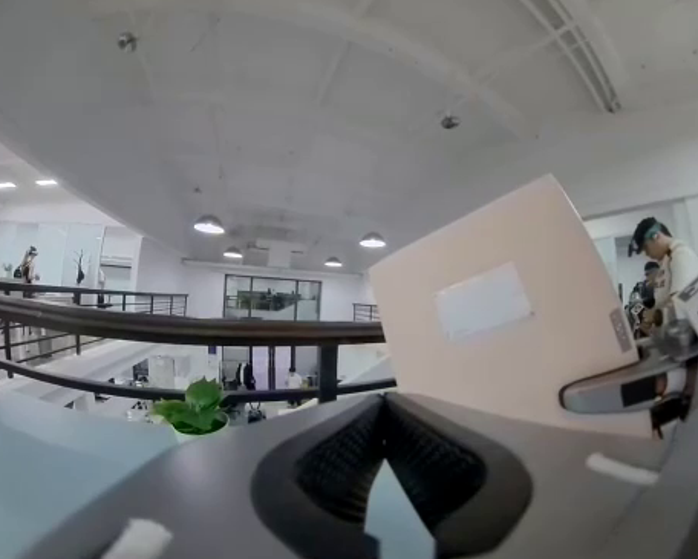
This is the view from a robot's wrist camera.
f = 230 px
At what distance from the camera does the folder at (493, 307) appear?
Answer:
0.20 m.
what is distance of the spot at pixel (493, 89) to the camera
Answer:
1.82 m.
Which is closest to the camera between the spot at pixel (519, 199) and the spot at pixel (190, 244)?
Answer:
The spot at pixel (519, 199).
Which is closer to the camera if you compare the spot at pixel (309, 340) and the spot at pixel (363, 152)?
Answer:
The spot at pixel (309, 340).
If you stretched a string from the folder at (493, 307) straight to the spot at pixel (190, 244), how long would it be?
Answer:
6.98 m.
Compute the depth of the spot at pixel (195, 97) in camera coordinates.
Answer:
2.14 m.
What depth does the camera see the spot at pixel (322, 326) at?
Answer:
0.69 m.
